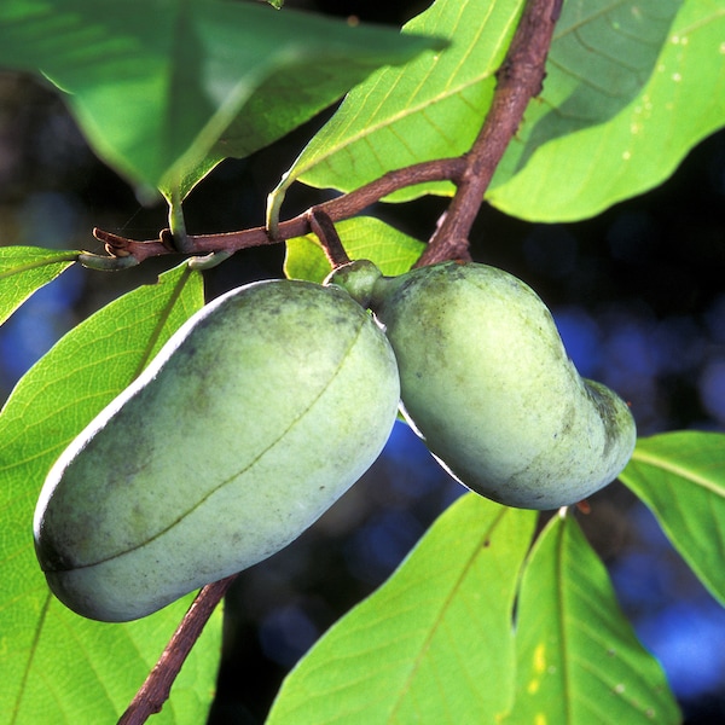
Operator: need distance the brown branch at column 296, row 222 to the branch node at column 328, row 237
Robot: 0.9 centimeters.
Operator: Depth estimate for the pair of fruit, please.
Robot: 29.1 centimeters.
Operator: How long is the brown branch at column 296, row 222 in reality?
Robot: 8.6 centimeters.
